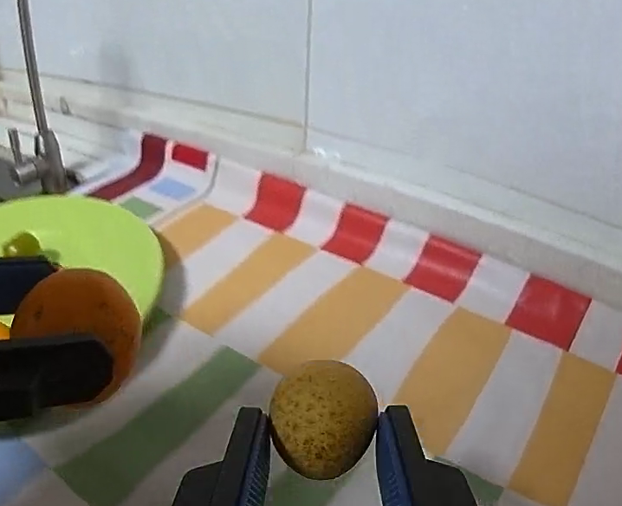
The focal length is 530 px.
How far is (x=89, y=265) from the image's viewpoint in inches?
12.99

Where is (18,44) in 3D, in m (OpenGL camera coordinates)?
(-0.365, 0.264, -0.560)

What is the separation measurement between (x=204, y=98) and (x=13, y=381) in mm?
361

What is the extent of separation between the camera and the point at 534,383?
0.870 feet

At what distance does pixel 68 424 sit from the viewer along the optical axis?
0.232 metres

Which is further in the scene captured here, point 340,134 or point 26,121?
point 26,121

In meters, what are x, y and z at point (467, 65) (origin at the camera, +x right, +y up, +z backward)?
(0.093, 0.114, -0.299)

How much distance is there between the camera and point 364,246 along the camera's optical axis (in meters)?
0.363

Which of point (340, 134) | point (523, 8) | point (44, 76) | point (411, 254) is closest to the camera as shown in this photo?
point (523, 8)

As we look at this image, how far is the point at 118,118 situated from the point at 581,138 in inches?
15.96

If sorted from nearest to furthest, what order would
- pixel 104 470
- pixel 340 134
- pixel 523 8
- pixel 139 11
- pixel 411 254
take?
pixel 104 470
pixel 523 8
pixel 411 254
pixel 340 134
pixel 139 11

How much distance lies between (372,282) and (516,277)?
3.64 inches

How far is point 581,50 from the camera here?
255mm

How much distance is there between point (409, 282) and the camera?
33.7cm

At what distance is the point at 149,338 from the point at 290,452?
0.196m

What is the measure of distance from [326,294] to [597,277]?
0.556 feet

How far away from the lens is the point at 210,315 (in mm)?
305

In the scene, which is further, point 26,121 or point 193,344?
point 26,121

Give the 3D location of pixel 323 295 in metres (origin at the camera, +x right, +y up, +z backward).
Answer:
(0.008, -0.026, -0.325)

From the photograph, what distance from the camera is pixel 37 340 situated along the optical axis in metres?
0.114

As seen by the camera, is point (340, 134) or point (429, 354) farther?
point (340, 134)

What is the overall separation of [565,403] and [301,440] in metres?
0.204

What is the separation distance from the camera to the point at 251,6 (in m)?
0.362
